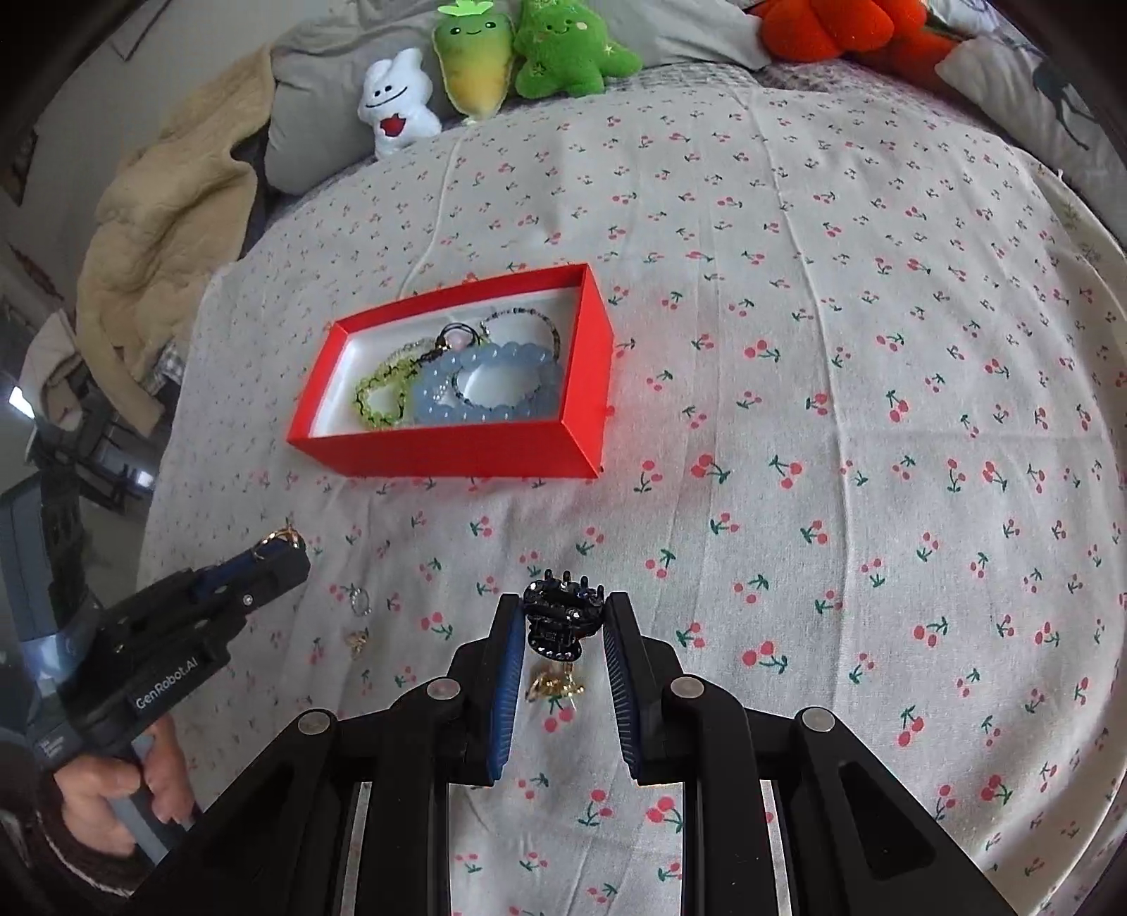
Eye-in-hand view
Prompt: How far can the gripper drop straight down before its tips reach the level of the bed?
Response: 5.5 cm

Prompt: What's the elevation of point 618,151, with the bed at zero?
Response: 2.5 cm

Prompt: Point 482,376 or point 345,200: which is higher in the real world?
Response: point 345,200

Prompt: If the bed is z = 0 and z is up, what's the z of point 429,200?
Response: 2.6 cm

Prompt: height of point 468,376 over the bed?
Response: 3.2 cm

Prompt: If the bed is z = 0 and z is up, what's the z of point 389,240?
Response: 1.5 cm

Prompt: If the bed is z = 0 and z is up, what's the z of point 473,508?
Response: 0.0 cm

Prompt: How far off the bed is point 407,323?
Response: 3.9 cm

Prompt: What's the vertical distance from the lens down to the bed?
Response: 18.2 cm

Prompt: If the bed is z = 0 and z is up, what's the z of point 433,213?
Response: 1.9 cm

